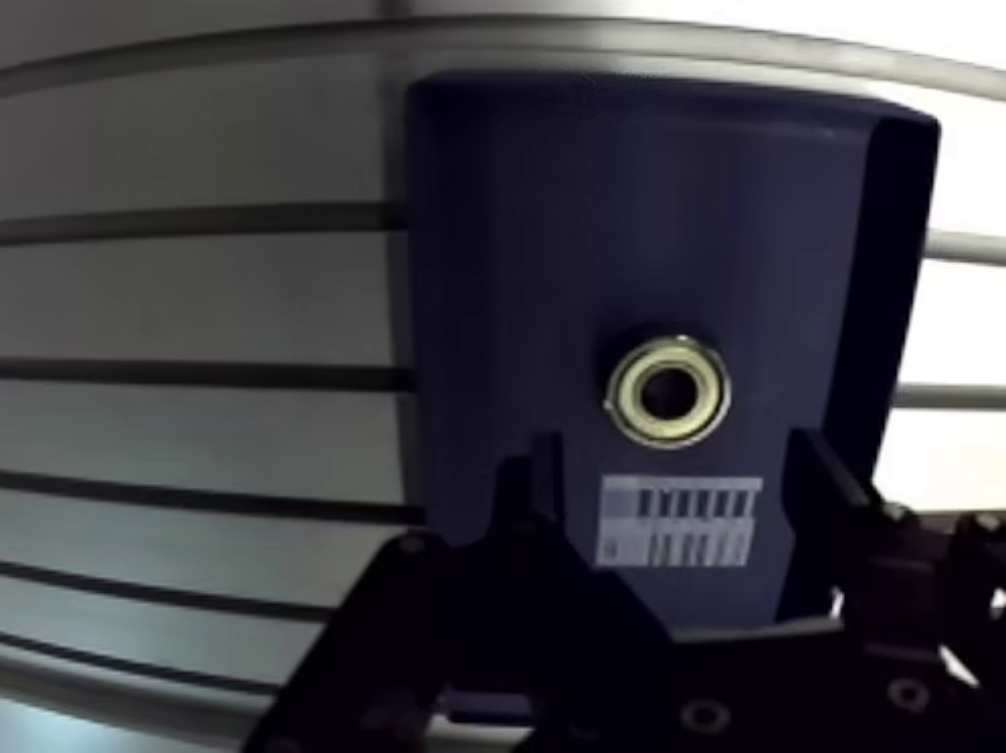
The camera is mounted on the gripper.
how long the white label is?
Answer:
~2.0 inches
How far does the camera sit from the white label?
Answer:
~9.5 inches
Depth estimate for the dark blue rectangular plastic tray, please.
Answer:
~8.0 inches
